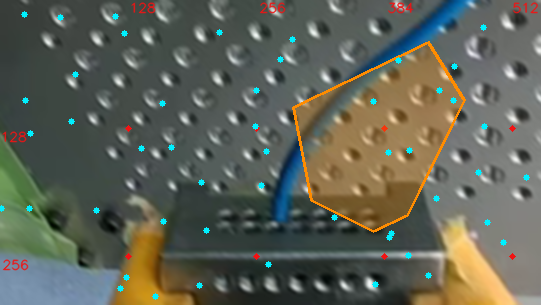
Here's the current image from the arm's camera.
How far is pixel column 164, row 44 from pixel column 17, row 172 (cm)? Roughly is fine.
13cm
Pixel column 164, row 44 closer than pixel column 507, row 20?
No
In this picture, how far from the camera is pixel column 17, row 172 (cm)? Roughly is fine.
37cm
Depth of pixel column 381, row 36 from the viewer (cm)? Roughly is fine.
26cm
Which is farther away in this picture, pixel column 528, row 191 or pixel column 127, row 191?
Pixel column 127, row 191
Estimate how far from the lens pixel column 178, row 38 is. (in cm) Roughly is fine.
28cm
